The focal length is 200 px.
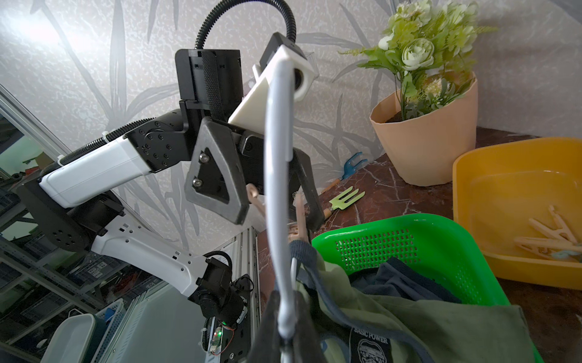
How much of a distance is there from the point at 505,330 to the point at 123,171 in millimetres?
449

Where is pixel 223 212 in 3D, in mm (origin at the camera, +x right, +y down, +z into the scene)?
(-43, 19, 143)

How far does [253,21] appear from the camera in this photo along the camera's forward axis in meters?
0.550

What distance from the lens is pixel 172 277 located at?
0.391 meters

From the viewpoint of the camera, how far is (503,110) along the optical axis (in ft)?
1.608

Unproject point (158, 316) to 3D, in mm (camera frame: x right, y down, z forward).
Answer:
(-412, 408, 667)

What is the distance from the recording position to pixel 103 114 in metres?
0.574

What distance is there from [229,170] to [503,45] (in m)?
0.630

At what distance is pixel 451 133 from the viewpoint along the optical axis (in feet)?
1.294

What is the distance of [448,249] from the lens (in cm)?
30.0

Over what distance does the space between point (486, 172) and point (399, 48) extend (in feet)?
0.957

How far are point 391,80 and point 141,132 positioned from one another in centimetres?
71.2

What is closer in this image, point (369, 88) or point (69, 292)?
point (369, 88)

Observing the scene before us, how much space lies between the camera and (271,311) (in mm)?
78

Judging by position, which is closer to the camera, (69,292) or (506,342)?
(506,342)

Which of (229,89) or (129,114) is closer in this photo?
(229,89)

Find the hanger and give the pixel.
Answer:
[276, 188]

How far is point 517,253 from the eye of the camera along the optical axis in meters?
0.303
